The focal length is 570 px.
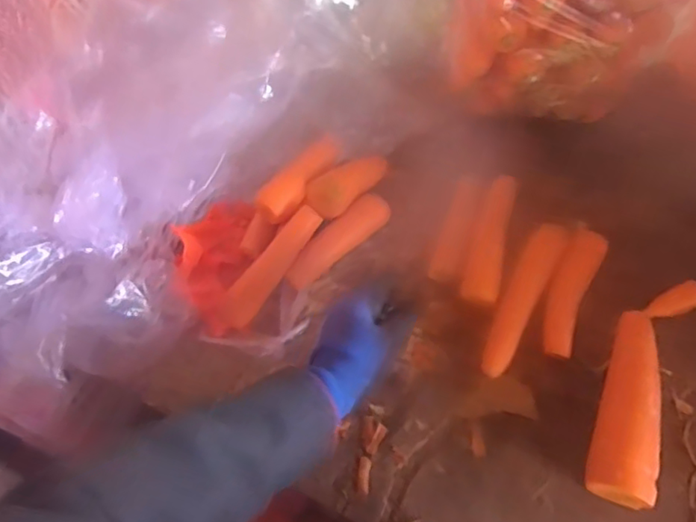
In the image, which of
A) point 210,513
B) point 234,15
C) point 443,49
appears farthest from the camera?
point 443,49

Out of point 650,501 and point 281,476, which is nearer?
point 281,476

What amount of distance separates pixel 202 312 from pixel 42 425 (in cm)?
23.0

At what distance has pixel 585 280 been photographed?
24.77 inches

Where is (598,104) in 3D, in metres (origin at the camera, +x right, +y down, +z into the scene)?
(0.317, -0.198, 0.727)

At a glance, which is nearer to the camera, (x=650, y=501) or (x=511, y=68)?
(x=650, y=501)

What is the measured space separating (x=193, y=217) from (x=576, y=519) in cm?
50.8

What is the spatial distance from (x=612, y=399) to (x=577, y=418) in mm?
39

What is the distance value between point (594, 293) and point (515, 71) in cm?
28.1

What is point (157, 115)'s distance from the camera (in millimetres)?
624

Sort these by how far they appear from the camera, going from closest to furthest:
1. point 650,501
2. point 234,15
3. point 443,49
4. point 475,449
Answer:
point 650,501 < point 475,449 < point 234,15 < point 443,49

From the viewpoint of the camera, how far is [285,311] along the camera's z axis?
663mm

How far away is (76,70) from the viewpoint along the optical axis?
612 mm

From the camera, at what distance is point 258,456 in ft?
1.38

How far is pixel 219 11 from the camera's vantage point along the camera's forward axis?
0.65 meters

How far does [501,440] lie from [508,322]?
12.2 centimetres

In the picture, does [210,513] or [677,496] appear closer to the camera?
[210,513]

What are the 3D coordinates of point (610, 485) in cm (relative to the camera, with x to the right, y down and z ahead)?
(22.8, 19.5, 51.2)

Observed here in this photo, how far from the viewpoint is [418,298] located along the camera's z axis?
0.66 m

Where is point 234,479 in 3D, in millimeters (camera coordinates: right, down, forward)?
(-81, 154, 410)

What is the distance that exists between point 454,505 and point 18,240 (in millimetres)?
516

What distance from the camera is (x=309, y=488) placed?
0.56 m

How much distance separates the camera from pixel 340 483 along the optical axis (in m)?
0.56
